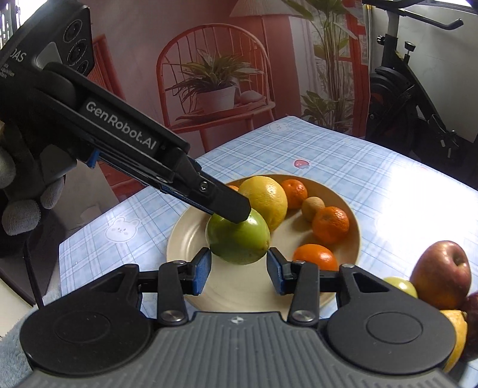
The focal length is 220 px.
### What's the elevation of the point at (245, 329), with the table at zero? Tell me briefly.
Its height is 5.0 in.

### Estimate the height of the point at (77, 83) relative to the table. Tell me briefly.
Its height is 7.7 in.

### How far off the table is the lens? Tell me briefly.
It's 7.4 in up.

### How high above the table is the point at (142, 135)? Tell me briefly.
It's 6.5 in up.

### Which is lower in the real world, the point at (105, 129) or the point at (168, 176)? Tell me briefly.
The point at (168, 176) is lower.

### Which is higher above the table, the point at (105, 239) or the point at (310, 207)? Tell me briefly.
The point at (310, 207) is higher.

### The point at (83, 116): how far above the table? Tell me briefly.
It's 7.2 in up.

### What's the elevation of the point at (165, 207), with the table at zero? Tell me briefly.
Its height is 0.0 in.

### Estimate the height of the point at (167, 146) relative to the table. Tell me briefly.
It's 6.1 in up.

